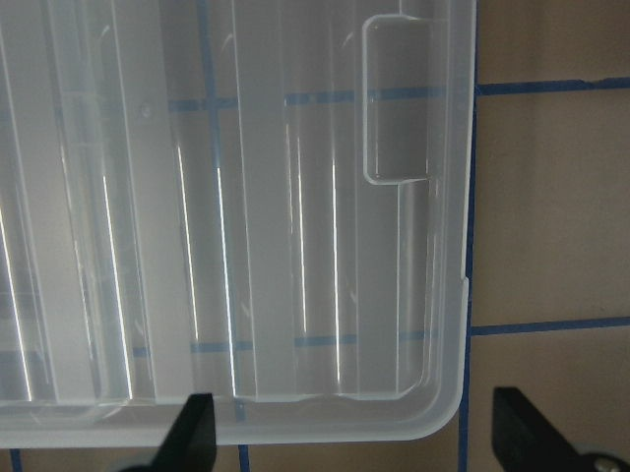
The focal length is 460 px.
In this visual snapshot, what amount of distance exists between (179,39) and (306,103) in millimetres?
125

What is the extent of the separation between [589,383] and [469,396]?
131 mm

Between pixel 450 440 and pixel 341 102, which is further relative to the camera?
pixel 450 440

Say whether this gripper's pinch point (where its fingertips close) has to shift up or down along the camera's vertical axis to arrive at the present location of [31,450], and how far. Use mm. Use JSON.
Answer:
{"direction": "down", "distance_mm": 174}

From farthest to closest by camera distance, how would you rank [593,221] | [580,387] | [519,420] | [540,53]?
[580,387], [593,221], [540,53], [519,420]

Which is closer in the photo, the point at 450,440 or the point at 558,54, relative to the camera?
the point at 558,54

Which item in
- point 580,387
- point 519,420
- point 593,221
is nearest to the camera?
point 519,420

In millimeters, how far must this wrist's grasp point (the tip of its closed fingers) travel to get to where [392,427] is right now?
156

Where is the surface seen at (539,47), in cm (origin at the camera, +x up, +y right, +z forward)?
(17.2, 20.3, 41.6)

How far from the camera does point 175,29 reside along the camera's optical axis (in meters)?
0.404

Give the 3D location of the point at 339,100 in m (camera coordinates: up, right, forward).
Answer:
(0.125, 0.020, 0.423)

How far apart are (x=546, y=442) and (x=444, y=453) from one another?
0.445m

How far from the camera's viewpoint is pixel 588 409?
0.498m

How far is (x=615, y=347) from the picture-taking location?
1.585ft

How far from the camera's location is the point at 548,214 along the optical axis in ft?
1.476

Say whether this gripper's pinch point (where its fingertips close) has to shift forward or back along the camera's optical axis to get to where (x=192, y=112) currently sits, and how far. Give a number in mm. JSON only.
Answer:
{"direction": "forward", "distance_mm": 260}

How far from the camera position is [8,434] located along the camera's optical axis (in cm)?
32.0

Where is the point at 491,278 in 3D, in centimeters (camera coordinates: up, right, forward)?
(-4.3, 17.6, 46.3)

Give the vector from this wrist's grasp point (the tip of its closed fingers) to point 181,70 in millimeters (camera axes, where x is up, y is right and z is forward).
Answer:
(207, -134, 252)

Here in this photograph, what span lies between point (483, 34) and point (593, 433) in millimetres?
440

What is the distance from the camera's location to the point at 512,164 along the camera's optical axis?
438 millimetres

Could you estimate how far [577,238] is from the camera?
45.6 cm

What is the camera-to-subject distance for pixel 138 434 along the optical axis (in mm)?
329

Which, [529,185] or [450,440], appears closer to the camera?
[529,185]

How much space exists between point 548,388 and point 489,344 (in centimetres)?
8.7

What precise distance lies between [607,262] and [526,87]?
19.7 cm

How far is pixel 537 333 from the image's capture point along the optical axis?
1.565 feet
